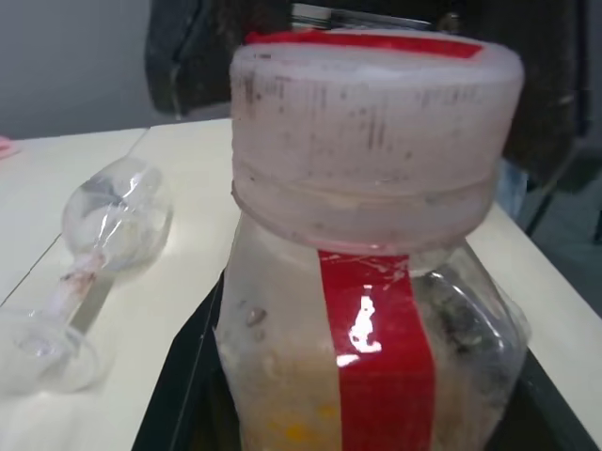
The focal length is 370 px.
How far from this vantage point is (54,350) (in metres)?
0.20

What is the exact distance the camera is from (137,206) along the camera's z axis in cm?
28.4

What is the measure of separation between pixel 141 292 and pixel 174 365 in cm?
23.0

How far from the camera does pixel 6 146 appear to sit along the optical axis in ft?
1.86

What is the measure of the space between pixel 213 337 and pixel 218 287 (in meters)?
0.01

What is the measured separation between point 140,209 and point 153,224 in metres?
0.02

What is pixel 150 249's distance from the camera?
1.002ft

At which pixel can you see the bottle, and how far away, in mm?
(376, 282), 57 mm

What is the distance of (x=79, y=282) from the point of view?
23.3cm

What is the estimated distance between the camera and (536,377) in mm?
60

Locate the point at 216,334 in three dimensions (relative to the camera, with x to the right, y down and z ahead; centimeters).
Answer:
(-1.5, 1.8, 6.3)

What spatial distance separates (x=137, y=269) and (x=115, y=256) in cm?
2.2

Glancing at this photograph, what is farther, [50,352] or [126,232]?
[126,232]

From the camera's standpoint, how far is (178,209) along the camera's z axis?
0.35 metres

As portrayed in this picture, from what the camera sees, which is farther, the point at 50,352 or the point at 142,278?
the point at 142,278

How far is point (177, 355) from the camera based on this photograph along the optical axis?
62 millimetres

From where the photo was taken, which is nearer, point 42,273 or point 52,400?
point 52,400

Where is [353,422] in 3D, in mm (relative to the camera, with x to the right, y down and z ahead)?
(8, 30, 57)
